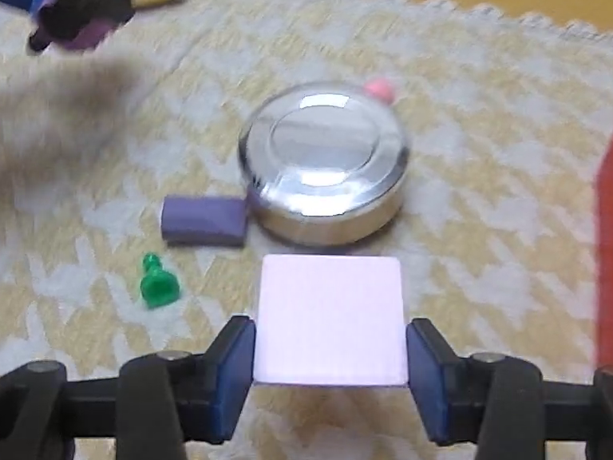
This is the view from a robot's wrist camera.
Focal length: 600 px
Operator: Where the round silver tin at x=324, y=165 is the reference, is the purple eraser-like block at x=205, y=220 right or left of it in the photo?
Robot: left
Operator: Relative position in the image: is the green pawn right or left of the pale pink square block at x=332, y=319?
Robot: left
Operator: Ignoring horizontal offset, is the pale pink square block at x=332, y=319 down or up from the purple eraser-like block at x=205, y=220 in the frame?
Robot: down
